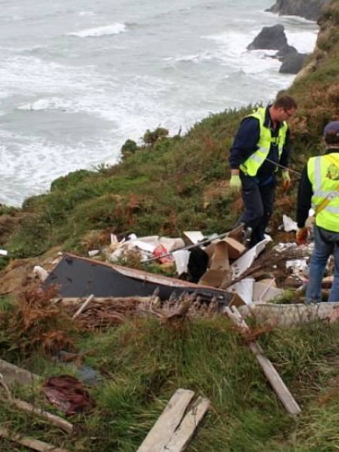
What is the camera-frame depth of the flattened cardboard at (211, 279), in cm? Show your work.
Edge pixels: (200, 278), (227, 278)
Actual size parallel to the image plane ≈ 27.2 cm
Apparent size = 227 - 200 = 27 px
Focal length ≈ 650 px
Distance from the camera = focal length · actual size / apparent size = 650 · 27.2 / 27 = 654.8 cm
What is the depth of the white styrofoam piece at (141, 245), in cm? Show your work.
Edge pixels: (128, 241), (154, 248)
Actual size parallel to the image plane ≈ 35.5 cm
Apparent size = √((154 - 128)² + (248 - 241)²) = 27 px
Distance from the camera = focal length · actual size / apparent size = 650 · 35.5 / 27 = 854.6 cm
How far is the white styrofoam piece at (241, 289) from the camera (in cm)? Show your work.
Edge pixels: (245, 278), (245, 304)
Actual size parallel to the image plane ≈ 26.1 cm
Apparent size = 304 - 278 = 26 px
Distance from the camera = focal length · actual size / apparent size = 650 · 26.1 / 26 = 652.5 cm
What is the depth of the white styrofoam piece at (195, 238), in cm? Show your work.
Edge pixels: (185, 237), (204, 237)
Actual size parallel to the image plane ≈ 25.4 cm
Apparent size = 204 - 185 = 19 px
Distance from the camera = focal length · actual size / apparent size = 650 · 25.4 / 19 = 868.9 cm
